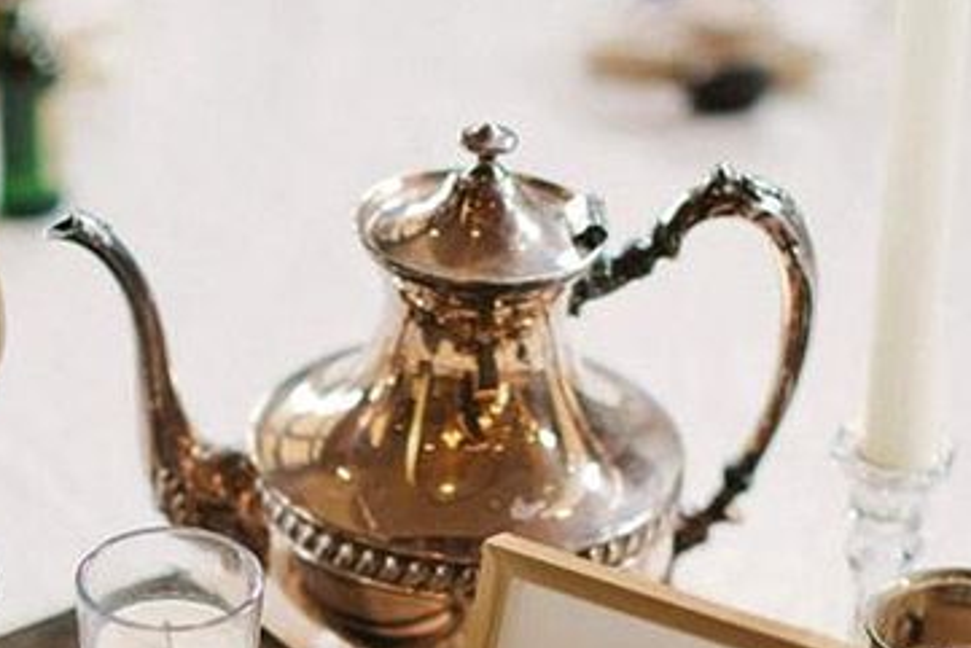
Tell me the distance from the viewpoint to pixel (412, 332). (in cm) Tell me briefly.

It's roughly 105.6 cm from the lens.

Calculate the distance from the white taper candle at (926, 71) to the silver teapot at (461, 415). (in cm) Tell me briefly.

About 15.1 cm.

Give the depth of the silver teapot at (461, 415) relative to the camera. (in cm) Tell me briefly.

It's about 105.3 cm away.

how far apart pixel (490, 635) and pixel (412, 332)
(in cm) Tell me briefly.

Somewhere around 11.5 cm.

From pixel (326, 447), how far is pixel (434, 563) in cm? Tell me briefly.

4.9 cm or so.

What depth would a depth sensor at the camera report for the white taper candle at (926, 71) in cm? Tell me briefly.

It's 104.2 cm away.

